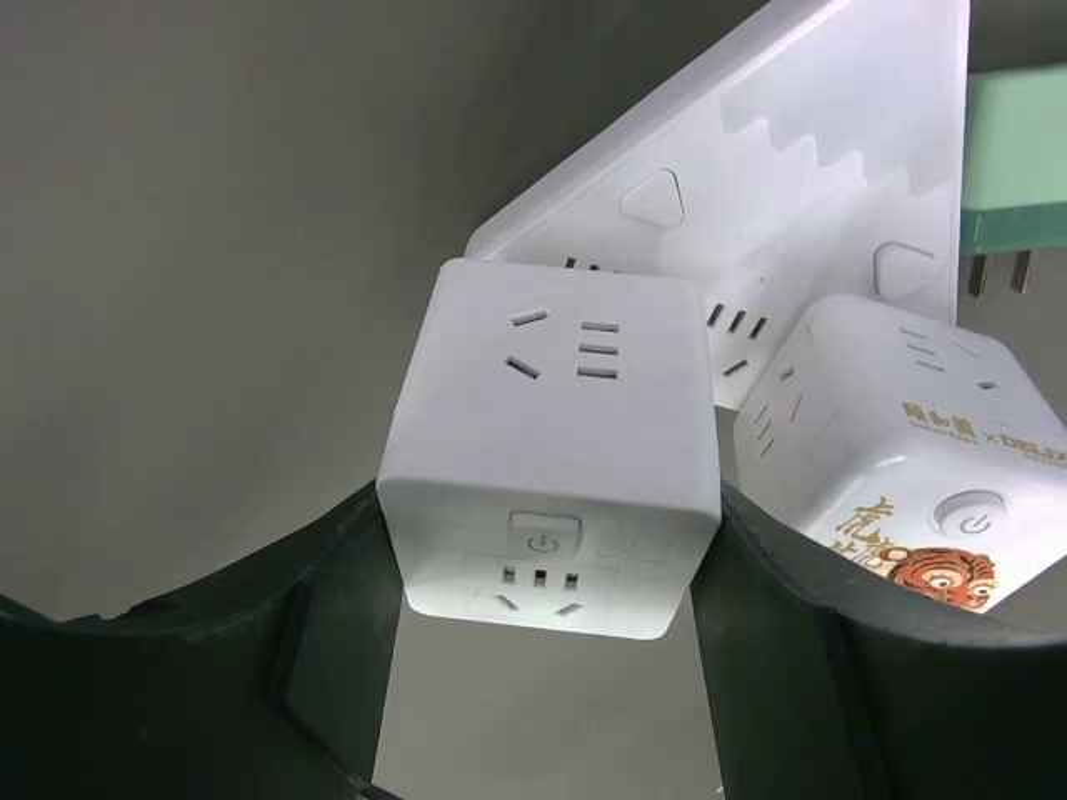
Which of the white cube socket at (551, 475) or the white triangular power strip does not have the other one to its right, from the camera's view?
the white triangular power strip
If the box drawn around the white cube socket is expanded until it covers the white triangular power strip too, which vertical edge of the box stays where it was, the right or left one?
left
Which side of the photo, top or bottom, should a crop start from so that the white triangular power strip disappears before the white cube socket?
top
